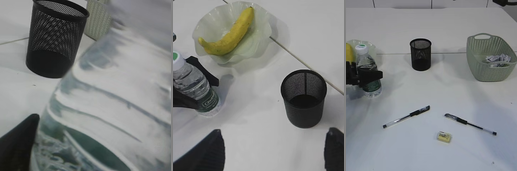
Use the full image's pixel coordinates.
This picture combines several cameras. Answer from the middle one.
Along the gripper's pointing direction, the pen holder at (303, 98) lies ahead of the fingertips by 31.5 cm.
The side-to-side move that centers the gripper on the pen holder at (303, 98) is 7.6 cm to the right.
